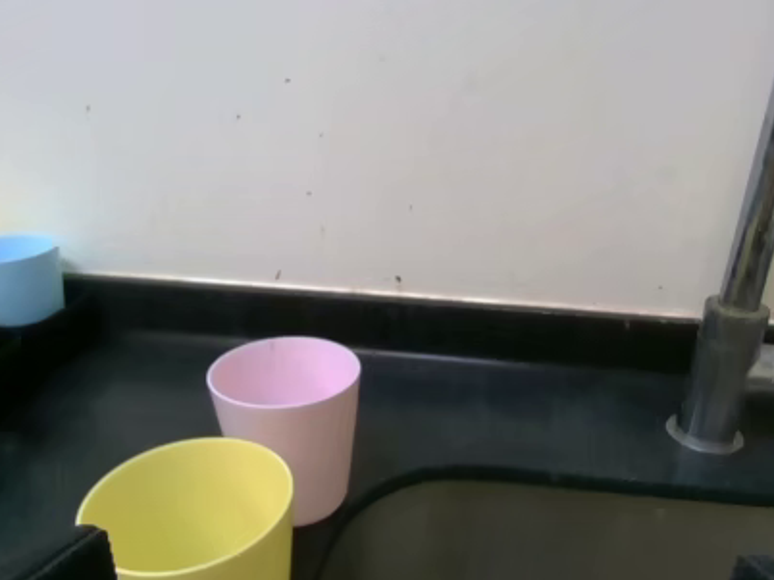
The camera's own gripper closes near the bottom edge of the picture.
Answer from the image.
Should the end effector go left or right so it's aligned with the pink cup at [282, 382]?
My answer: left.
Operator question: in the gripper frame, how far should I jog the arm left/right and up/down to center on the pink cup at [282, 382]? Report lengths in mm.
Move the gripper 78 mm to the left and 99 mm down.
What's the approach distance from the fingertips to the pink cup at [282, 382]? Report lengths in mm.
Close to 221 mm.
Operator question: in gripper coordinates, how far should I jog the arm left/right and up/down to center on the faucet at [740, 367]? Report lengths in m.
In the gripper frame, pointing the fingers straight at the faucet at [740, 367] calls for a shift of 0.181 m to the right and 0.103 m down.
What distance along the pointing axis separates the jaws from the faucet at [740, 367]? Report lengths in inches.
Roughly 9.8 in ahead of the tips.
